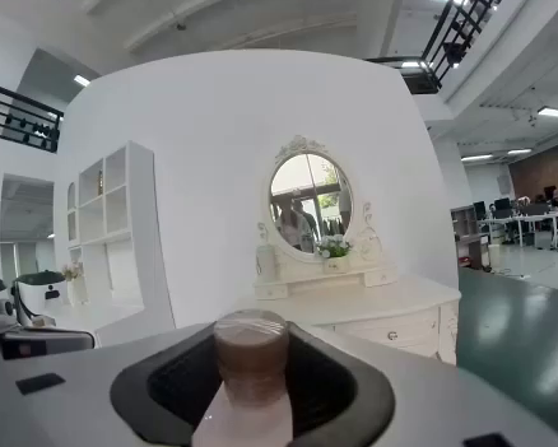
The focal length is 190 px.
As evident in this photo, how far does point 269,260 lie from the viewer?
94.2 centimetres

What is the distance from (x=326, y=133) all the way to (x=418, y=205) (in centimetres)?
63.8

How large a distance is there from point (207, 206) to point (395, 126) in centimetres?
122.0

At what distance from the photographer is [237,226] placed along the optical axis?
3.604 ft

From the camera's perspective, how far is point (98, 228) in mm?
1187

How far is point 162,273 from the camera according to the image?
1.142 metres

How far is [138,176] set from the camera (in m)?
1.080

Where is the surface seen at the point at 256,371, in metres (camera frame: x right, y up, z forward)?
(-0.009, -0.071, 0.077)

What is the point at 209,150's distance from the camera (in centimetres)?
115.1

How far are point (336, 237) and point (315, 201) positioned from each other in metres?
0.236

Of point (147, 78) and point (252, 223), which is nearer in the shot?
point (252, 223)

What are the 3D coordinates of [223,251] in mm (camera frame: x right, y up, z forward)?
(-329, -167, 1106)

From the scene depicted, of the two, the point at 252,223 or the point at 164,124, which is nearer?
the point at 252,223

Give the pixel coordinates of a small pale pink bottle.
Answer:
(245, 414)

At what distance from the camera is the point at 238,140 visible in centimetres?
111.7

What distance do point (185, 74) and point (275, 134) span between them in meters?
1.007

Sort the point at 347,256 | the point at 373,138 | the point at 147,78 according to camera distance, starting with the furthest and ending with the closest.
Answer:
the point at 147,78
the point at 373,138
the point at 347,256

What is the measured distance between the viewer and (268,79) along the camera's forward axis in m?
1.111
